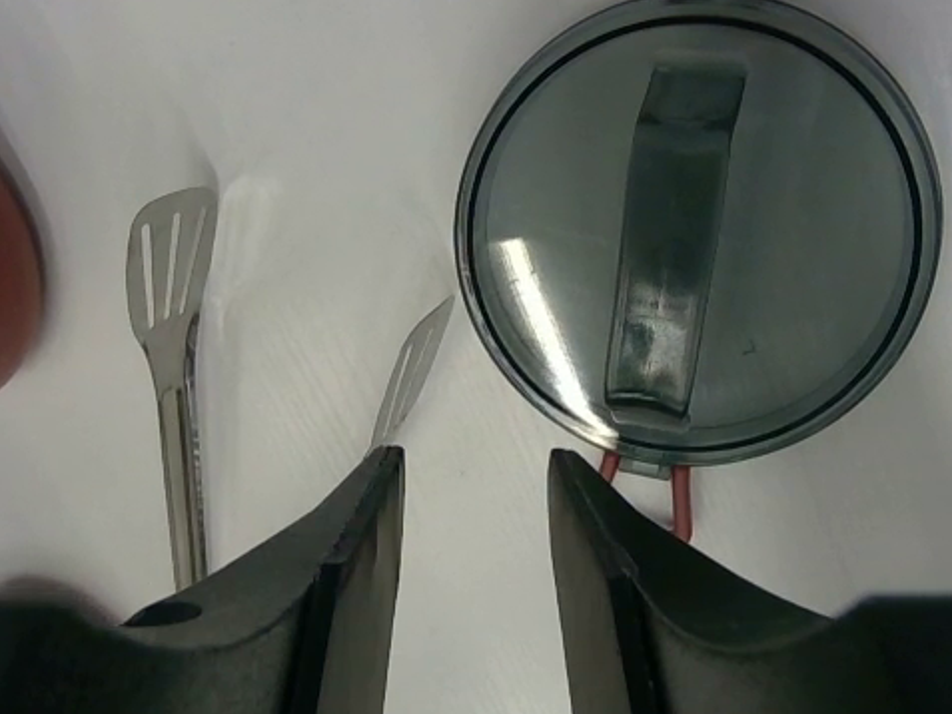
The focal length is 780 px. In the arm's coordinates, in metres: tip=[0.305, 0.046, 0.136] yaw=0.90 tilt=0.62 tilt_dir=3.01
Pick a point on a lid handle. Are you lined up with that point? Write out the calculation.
Lid handle: pixel (677, 174)
Spot straight below the gripper: (600, 308)
Error right in the picture ≈ 0.025 m
Error up in the picture ≈ 0.047 m
Picture right, in the arm's axes = (cos(yaw), sin(yaw)) = (cos(0.90), sin(0.90)) = (0.622, 0.783)
Picture up, in the arm's axes = (-sin(yaw), cos(yaw)) = (-0.783, 0.622)
Move = error right × picture right + error up × picture up = 0.025 × (0.622, 0.783) + 0.047 × (-0.783, 0.622) = (-0.021, 0.049) m
Target = tip + move = (0.305, 0.046) + (-0.021, 0.049) = (0.284, 0.095) m
Length of the move = √((-0.021)² + 0.049²) = 0.053 m
Lined up (within 0.02 m)? 0.053 ≥ 0.02, so no
